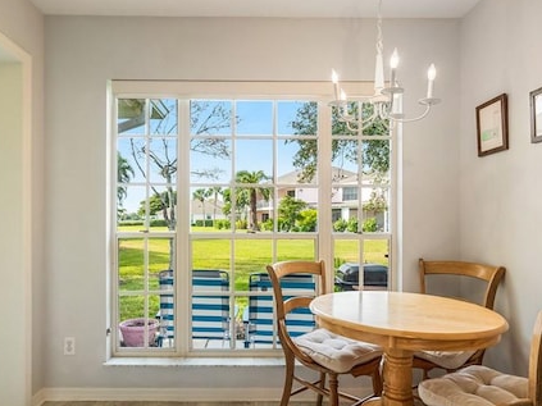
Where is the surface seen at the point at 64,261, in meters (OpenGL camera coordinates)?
(-1.35, -0.38, -2.45)

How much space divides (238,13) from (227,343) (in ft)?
7.18

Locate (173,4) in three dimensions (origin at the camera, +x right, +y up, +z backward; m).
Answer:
(-0.60, 1.21, -2.41)

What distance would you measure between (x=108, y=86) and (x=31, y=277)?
1.31 meters

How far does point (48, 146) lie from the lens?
2.47 meters

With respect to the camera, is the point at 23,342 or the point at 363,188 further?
the point at 363,188

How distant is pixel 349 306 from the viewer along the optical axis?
181 cm

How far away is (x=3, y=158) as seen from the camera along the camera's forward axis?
2223 millimetres

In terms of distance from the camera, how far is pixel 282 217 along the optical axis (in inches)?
107

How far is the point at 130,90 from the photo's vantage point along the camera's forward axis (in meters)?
2.54

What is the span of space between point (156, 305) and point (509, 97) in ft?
8.07

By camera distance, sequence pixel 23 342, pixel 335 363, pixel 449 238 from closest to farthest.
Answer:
pixel 335 363 < pixel 23 342 < pixel 449 238

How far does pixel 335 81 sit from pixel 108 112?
158 centimetres

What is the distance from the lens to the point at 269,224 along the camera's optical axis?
8.91ft

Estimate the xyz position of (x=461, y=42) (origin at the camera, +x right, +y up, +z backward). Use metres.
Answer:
(1.23, 1.03, -2.65)

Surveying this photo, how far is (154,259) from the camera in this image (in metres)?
2.63

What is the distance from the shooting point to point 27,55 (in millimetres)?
2290

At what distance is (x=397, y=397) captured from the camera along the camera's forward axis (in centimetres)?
168

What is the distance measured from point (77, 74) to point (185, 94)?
2.30 ft

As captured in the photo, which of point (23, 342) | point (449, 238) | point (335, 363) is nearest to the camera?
point (335, 363)

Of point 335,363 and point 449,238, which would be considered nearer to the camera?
point 335,363

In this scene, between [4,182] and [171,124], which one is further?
[171,124]

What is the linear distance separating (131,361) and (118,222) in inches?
36.9
